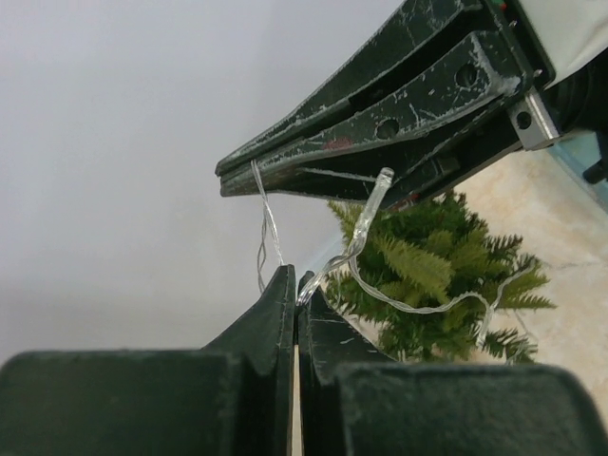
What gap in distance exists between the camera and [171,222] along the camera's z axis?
62.0cm

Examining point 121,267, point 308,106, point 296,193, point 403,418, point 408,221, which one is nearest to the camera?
point 403,418

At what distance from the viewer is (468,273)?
347 mm

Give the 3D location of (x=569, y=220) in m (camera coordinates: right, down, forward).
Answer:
(0.432, -0.012, 0.671)

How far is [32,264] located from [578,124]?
59.3 centimetres

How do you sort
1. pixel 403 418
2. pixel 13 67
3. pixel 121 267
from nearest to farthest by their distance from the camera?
pixel 403 418, pixel 13 67, pixel 121 267

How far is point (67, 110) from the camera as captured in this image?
1.539 feet

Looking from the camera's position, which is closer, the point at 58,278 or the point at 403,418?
the point at 403,418

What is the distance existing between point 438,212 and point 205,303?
1.707ft

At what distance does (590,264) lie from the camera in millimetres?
622

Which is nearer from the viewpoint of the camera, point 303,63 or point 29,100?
point 29,100

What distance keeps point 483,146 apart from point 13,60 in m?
0.474

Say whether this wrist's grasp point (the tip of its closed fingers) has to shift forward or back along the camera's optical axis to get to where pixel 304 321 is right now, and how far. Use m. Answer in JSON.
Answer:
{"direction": "back", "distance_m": 0.053}

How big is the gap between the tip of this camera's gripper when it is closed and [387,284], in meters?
0.216

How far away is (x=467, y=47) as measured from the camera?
0.455 ft

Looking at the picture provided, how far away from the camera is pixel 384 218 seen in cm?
32.5

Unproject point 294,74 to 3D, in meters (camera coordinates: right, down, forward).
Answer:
(-0.014, -0.234, 0.625)

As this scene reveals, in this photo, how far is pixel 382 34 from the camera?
0.529ft

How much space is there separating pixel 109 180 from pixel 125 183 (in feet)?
0.070

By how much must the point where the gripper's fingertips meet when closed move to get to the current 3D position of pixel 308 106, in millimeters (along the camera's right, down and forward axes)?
(5, -72, 28)

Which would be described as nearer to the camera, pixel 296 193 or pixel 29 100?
pixel 296 193

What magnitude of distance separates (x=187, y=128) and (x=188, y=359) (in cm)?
57.2

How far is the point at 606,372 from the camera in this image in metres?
0.538

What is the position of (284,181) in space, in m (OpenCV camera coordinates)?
(-0.010, -0.022, 0.200)

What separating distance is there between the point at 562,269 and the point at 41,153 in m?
0.741

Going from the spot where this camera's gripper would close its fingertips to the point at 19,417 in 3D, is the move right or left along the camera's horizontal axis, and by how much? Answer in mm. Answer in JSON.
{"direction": "left", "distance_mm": 18}

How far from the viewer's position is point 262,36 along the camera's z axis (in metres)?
0.567
